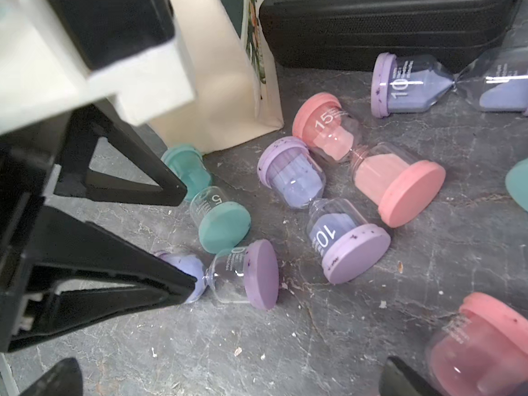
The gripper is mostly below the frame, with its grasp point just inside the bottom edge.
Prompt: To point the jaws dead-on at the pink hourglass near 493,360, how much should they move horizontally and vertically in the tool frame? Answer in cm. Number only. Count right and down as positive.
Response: 11.5, 2.9

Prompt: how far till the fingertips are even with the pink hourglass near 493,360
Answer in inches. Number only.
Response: 1.2

